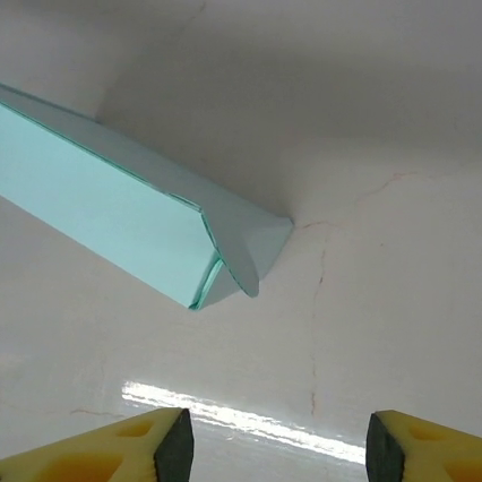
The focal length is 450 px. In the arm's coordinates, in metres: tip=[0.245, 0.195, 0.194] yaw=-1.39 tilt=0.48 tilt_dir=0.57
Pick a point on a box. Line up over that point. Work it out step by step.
Box: pixel (74, 194)
Where the gripper would land: (336, 320)
Offset right in the picture: about -0.104 m
Offset up in the picture: about 0.065 m
Picture right, in the arm's axes = (cos(yaw), sin(yaw)) = (cos(-1.39), sin(-1.39)) = (0.180, -0.984)
Picture up, in the arm's axes = (-sin(yaw), cos(yaw)) = (0.984, 0.180)
Move = offset right * picture right + offset up * picture up = -0.104 * (0.180, -0.984) + 0.065 * (0.984, 0.180) = (0.045, 0.114) m
Target = tip + move = (0.245, 0.195) + (0.045, 0.114) = (0.290, 0.309) m
Distance to move = sqrt(0.045^2 + 0.114^2) = 0.123 m
Already lined up (within 0.02 m)? 0.123 >= 0.02, so no
